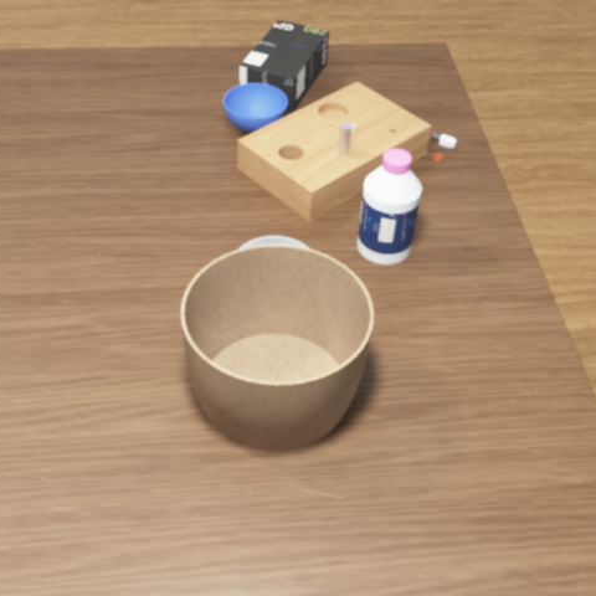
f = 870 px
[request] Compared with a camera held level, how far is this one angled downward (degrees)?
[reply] 46°
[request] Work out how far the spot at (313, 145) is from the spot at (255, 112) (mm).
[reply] 152 mm
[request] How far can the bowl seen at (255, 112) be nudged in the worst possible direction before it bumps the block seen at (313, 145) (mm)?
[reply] 14 mm
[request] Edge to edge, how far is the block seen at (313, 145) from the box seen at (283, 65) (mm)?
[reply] 47 mm
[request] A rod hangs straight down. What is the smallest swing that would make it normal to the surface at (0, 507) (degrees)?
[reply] 0°
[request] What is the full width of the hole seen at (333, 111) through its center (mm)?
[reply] 40 mm
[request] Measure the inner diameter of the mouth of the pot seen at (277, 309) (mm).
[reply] 169 mm
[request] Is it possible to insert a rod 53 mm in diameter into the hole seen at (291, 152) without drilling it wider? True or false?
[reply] false
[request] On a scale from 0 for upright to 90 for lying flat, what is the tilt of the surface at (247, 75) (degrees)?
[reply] 1°
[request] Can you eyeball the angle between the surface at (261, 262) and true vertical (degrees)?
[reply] 1°
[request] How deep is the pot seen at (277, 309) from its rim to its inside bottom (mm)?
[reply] 114 mm
